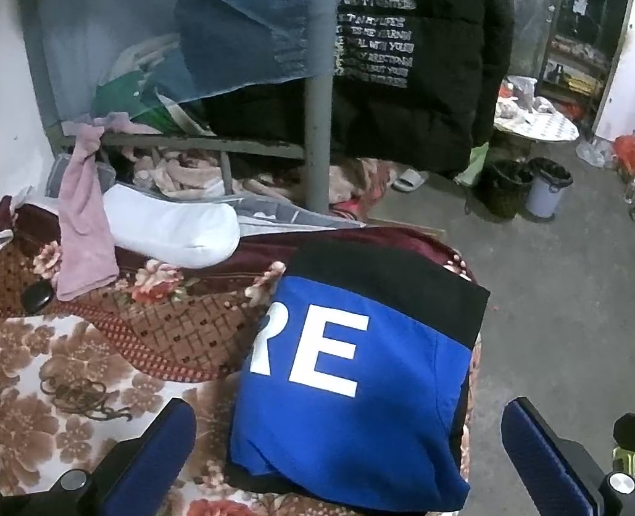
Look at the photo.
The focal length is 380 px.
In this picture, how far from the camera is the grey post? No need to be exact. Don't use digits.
Seventy-one centimetres

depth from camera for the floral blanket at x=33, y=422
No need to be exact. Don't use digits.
Fifty-one centimetres

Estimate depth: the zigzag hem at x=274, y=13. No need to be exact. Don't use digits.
Not found

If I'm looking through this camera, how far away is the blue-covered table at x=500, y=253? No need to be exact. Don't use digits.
Not in the image

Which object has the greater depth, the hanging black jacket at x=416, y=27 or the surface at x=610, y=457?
The surface at x=610, y=457

